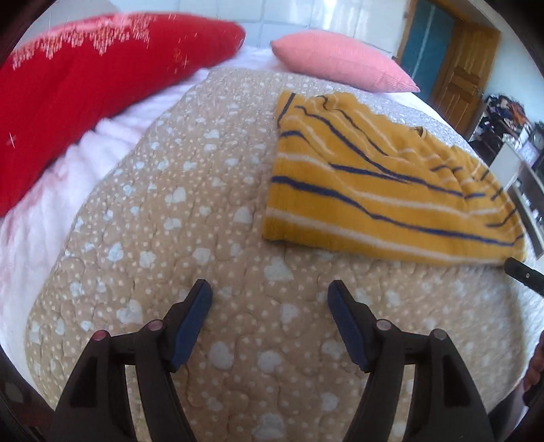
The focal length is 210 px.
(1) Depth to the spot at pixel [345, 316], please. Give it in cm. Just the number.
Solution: 8.5
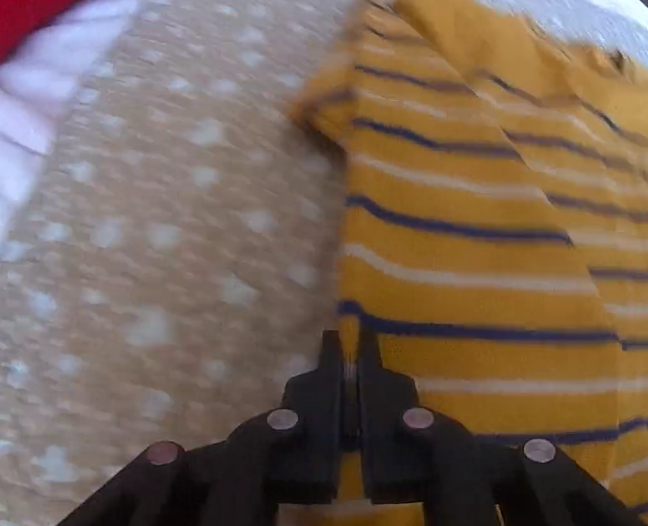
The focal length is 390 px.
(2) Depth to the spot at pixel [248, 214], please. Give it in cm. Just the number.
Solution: 15.7
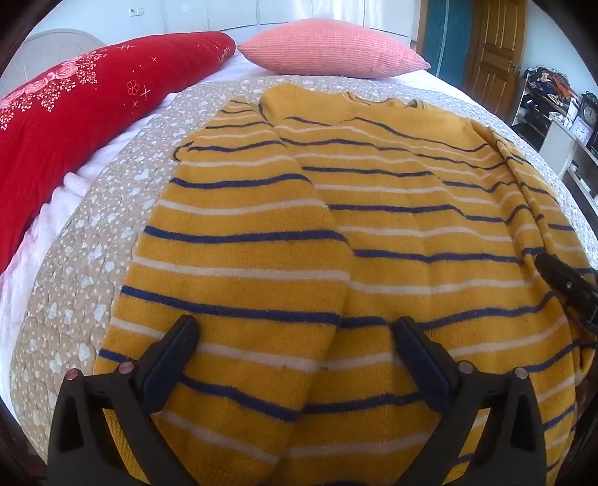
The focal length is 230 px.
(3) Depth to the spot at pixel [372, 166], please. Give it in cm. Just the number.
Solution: 17.1
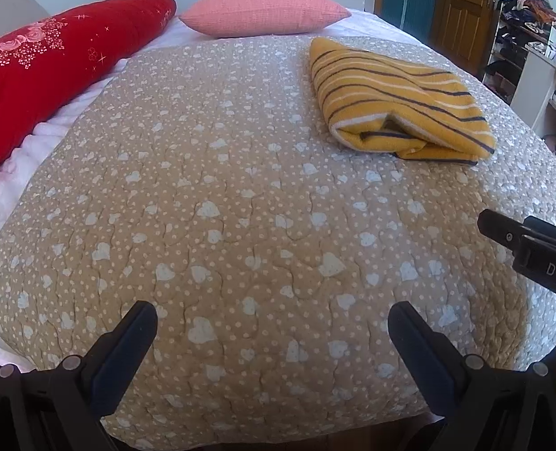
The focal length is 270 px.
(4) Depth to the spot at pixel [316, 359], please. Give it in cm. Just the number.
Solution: 15.3
